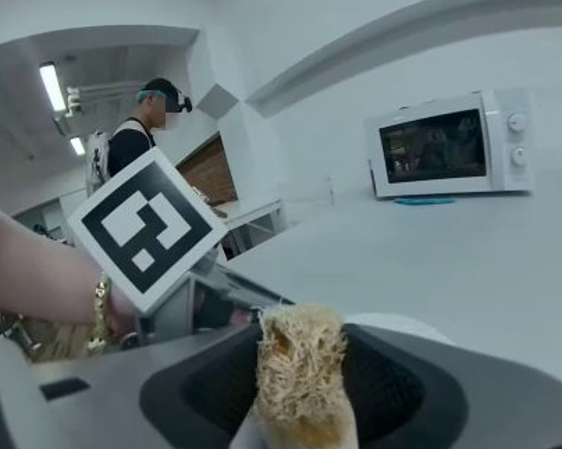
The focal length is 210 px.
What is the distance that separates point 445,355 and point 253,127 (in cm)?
157.0

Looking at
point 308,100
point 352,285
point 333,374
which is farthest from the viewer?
point 308,100

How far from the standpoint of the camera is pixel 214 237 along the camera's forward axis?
11.4 centimetres

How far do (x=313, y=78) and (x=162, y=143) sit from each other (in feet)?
9.579

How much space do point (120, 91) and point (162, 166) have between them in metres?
3.853

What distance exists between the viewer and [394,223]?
0.406 metres

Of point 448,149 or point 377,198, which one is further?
point 377,198

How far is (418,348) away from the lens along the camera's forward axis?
0.223 feet

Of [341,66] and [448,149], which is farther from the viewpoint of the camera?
[341,66]

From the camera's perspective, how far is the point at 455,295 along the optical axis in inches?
6.62

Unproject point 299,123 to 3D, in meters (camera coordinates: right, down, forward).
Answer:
(0.113, -0.646, 1.254)

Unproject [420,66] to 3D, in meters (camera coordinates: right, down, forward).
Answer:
(0.594, -0.694, 0.667)

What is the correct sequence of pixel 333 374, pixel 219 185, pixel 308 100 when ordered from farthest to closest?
pixel 219 185, pixel 308 100, pixel 333 374

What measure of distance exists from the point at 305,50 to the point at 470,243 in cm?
114.6

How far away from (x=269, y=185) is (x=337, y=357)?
1457mm

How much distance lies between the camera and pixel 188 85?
1956 mm

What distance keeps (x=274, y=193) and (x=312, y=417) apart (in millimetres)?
1334

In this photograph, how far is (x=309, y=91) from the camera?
1120 millimetres

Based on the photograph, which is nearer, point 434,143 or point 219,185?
point 434,143

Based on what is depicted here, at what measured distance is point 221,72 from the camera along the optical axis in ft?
4.064

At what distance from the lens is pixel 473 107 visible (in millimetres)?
324

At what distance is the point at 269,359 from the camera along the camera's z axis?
9.9cm

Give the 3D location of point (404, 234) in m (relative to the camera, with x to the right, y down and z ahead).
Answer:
(0.222, 0.018, 0.343)
